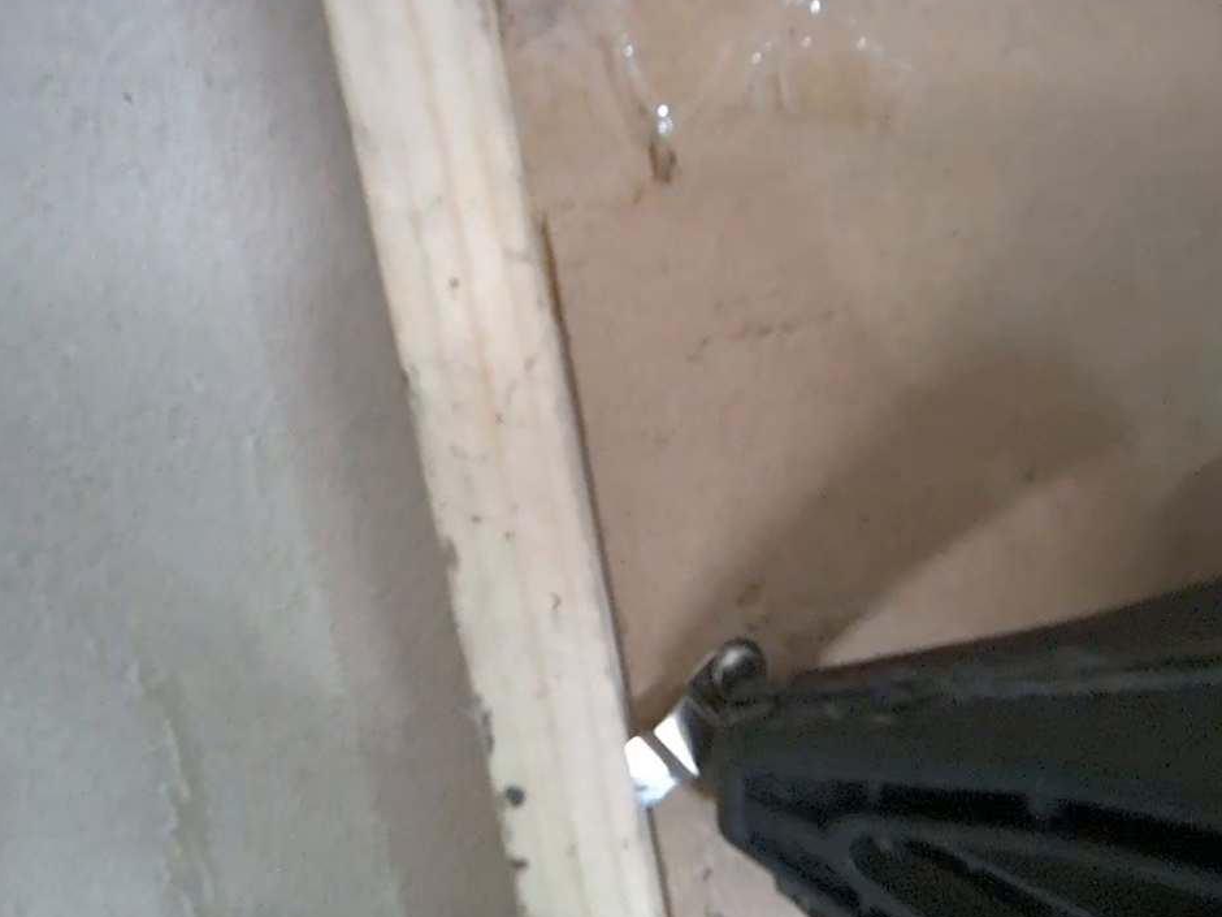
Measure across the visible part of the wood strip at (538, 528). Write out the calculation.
Actual size ≈ 1.5 cm
Endpoints: (445, 547), (593, 517)
Size in pixels = √((593 - 445)² + (547 - 517)²) = 151 px
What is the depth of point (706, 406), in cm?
9.6
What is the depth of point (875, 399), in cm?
9.9
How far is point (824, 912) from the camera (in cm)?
9.8
